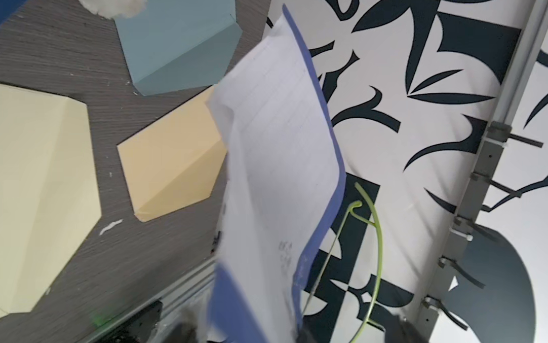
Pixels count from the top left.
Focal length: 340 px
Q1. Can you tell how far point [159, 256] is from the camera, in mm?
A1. 589

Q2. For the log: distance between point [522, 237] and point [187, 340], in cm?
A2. 65.1

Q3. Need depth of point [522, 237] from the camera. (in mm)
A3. 564

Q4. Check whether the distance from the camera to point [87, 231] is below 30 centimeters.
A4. nope

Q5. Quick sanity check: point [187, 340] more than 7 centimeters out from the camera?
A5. yep

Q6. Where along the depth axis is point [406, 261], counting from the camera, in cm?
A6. 64.5

